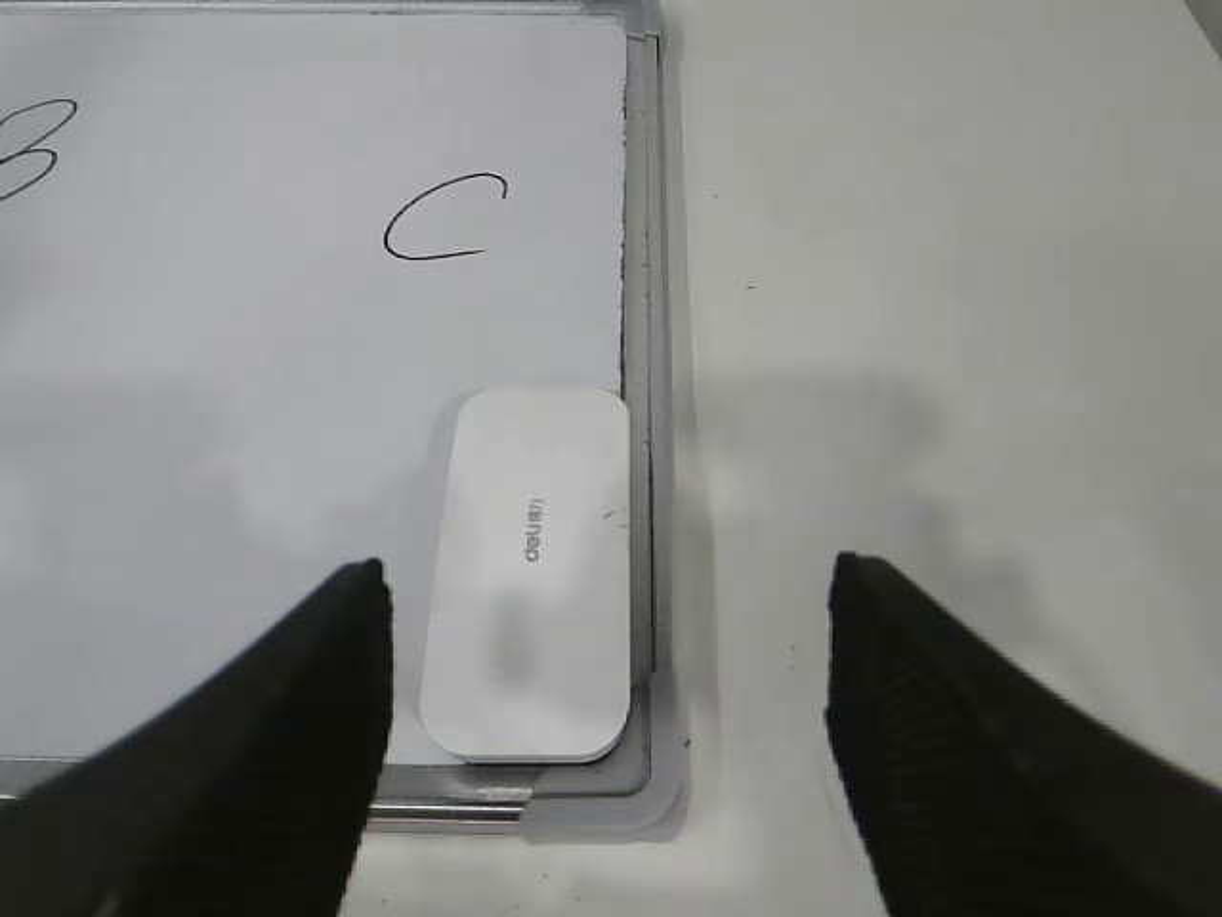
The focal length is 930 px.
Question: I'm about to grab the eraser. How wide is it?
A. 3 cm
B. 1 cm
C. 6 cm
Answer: C

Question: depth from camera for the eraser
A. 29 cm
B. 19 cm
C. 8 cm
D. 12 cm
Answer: A

